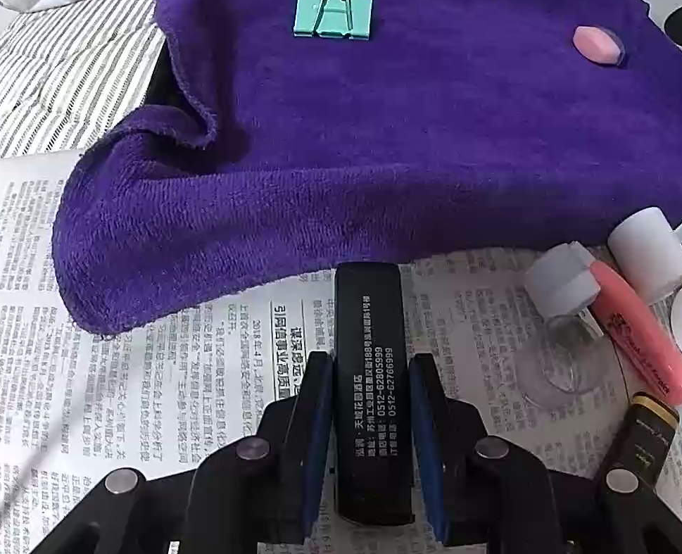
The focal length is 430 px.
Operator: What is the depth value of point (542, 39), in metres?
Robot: Roughly 0.234m from the viewpoint.
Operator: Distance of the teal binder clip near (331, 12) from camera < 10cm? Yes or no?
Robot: No.
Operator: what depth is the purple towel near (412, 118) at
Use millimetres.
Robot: The purple towel near (412, 118) sits about 180mm away.
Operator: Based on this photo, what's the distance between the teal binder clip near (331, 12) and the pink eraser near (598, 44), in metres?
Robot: The distance is about 0.176m.
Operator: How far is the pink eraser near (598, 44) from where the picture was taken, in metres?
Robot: I'd say 0.217m.
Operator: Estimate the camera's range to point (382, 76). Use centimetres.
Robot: That's 19.5cm.
